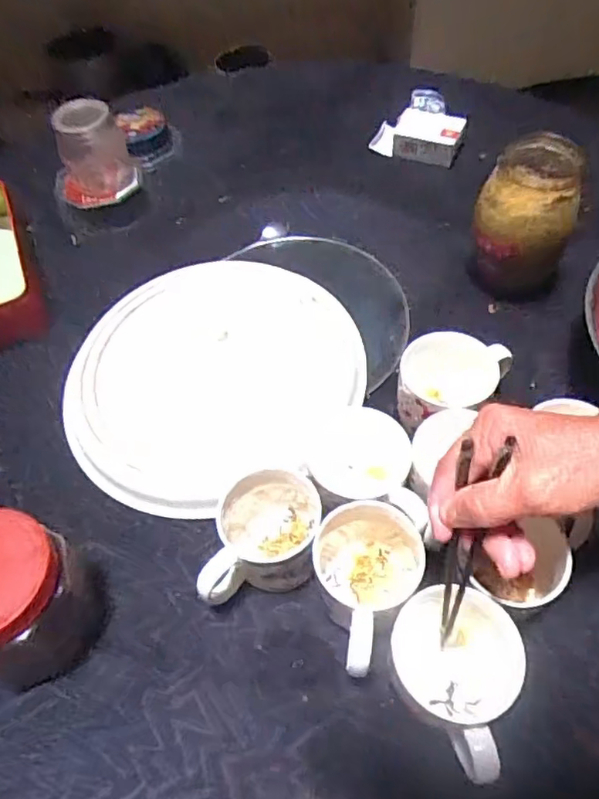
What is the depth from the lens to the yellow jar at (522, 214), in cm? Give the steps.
Edge pixels: (560, 134), (493, 293)
Actual span parallel to the image plane: about 18.6 cm
Span in the image = sqrt((560 - 493)^2 + (293 - 134)^2) = 173 px
Focal length: about 580 px
Depth = focal length * actual span / span in the image = 580 * 18.6 / 173 = 62.4 cm
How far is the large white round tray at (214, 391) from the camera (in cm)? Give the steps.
Edge pixels: (61, 395), (366, 393)
Actual span parallel to the image plane: about 31.7 cm
Span in the image = sqrt((366 - 61)^2 + (395 - 393)^2) = 305 px
Depth = focal length * actual span / span in the image = 580 * 31.7 / 305 = 60.3 cm
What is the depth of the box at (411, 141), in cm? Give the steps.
Edge pixels: (379, 128), (460, 143)
Actual span parallel to the image plane: about 11.9 cm
Span in the image = sqrt((460 - 379)^2 + (143 - 128)^2) = 82 px
Depth = focal length * actual span / span in the image = 580 * 11.9 / 82 = 84.2 cm
